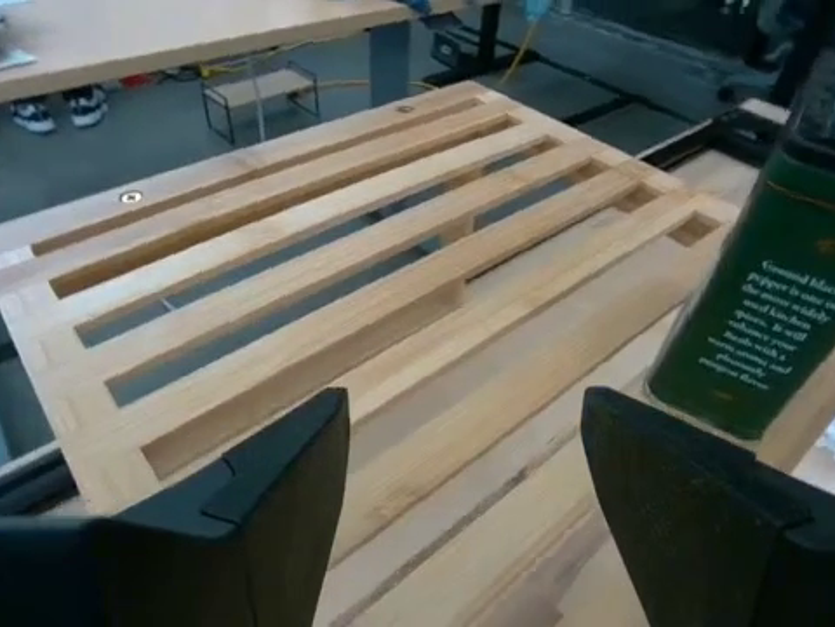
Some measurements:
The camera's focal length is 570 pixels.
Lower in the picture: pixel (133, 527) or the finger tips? pixel (133, 527)
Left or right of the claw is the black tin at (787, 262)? right
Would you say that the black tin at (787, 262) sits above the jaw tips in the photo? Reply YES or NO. YES
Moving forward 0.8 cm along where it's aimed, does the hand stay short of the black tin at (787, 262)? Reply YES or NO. YES
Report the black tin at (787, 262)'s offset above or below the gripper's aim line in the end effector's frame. 2.7 cm up
